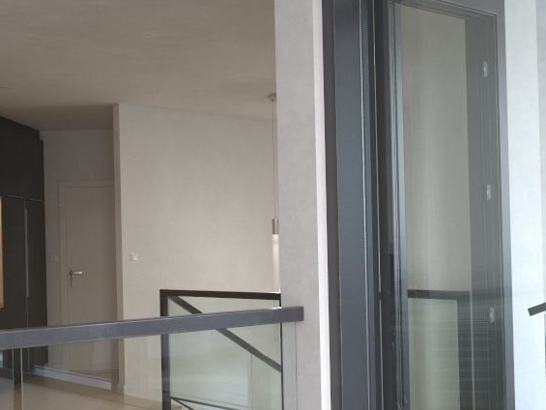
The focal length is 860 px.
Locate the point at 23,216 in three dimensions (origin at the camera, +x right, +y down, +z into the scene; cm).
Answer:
(-259, 12, 909)

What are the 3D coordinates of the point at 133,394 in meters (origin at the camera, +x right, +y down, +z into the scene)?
(-0.41, 0.56, 2.55)

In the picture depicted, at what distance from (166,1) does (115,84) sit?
244cm

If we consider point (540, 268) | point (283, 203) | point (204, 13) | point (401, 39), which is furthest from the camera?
point (204, 13)

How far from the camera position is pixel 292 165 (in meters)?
3.03

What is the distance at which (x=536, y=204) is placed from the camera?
2.46 metres

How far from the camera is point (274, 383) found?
2.90 metres

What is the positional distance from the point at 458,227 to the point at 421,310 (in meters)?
0.31

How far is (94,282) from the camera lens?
9.65 m

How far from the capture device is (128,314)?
26.3ft

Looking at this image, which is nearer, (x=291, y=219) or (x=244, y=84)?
(x=291, y=219)

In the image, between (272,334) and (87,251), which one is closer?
(272,334)

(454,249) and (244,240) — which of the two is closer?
(454,249)

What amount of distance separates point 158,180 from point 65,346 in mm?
5952

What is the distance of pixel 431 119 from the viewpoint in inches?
109

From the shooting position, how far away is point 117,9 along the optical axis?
16.5ft

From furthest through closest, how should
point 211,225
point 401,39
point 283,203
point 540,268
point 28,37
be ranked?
point 211,225 > point 28,37 > point 283,203 > point 401,39 > point 540,268

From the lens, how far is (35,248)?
9.39 meters

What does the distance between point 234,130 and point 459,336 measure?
647 cm

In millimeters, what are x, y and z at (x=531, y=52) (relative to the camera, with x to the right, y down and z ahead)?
(755, -445, 2494)

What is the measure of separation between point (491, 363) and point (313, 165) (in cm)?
90

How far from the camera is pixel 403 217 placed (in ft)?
9.36

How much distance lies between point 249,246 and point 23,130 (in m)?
2.72
